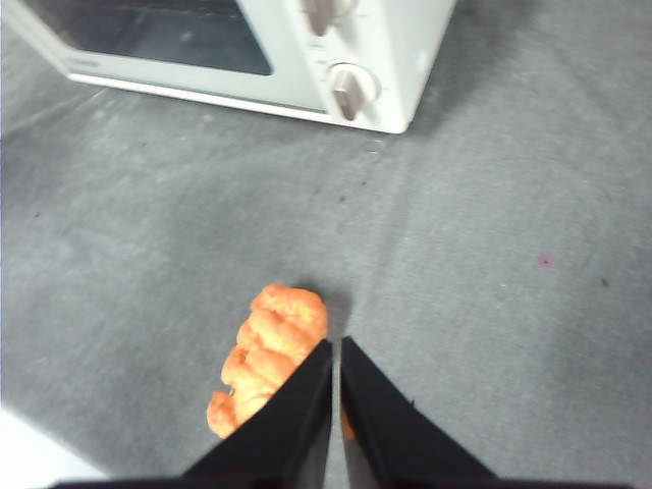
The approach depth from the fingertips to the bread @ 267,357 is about 14.5 cm.
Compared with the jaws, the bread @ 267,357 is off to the left.
